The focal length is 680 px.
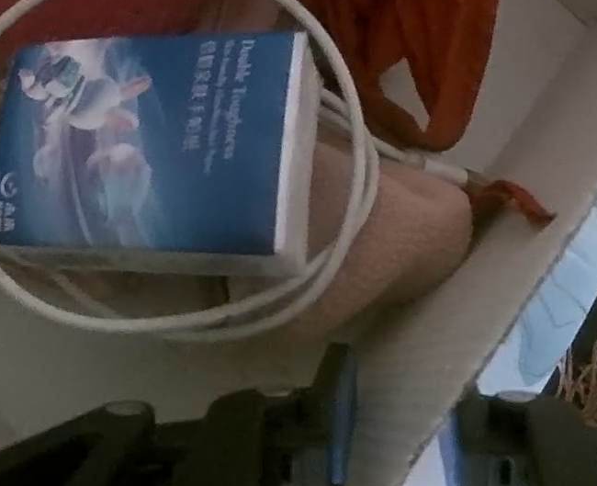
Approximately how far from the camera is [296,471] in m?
0.094

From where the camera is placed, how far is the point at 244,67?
0.127 m

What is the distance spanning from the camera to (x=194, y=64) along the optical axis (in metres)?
0.128

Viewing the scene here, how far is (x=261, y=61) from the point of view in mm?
127

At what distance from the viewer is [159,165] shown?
124 mm

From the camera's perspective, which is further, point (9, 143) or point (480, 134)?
point (480, 134)

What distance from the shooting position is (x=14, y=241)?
0.422 feet

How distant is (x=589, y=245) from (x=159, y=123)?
183 mm

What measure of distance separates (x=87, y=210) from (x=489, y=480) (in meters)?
0.086

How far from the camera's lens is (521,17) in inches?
9.52

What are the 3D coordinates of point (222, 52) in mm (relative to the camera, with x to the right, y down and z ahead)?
(-15, -36, 128)

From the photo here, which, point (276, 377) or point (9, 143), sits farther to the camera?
point (276, 377)

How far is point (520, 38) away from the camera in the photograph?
0.240m

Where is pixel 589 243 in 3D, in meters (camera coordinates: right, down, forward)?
(0.111, 0.001, 0.243)

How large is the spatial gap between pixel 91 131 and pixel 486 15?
12.2cm

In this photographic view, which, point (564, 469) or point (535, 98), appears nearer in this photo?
point (564, 469)
